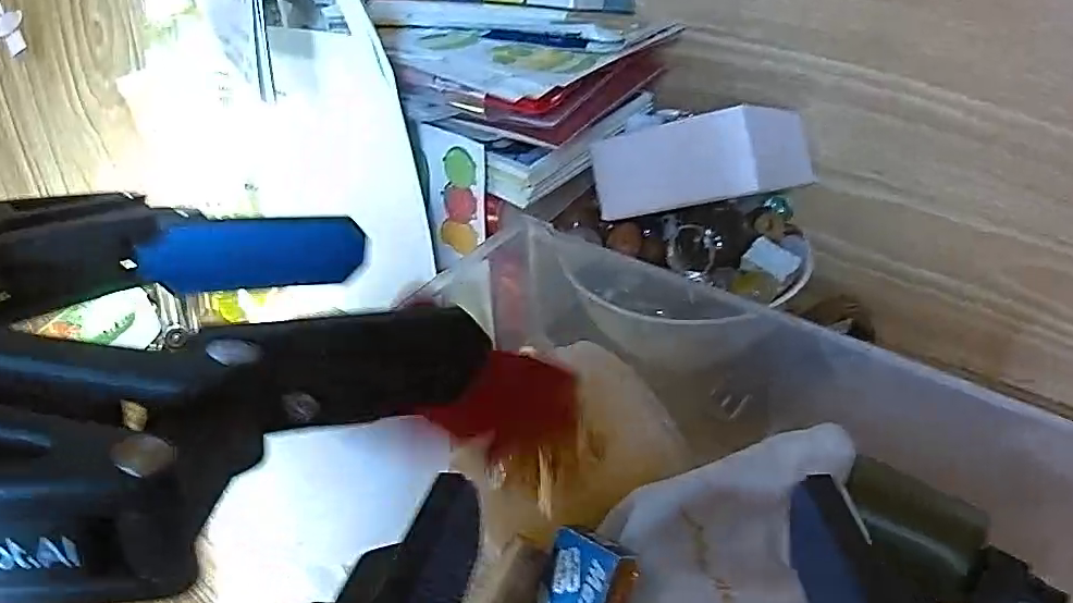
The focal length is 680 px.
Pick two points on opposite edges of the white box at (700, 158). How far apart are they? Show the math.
Real size ~ 3.3 cm
Edges: (693, 117), (708, 201)
Apparent size = sqrt((708 - 693)**2 + (201 - 117)**2) = 85 px
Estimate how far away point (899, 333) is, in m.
0.320
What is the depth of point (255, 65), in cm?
18.9
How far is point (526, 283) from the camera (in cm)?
27.0
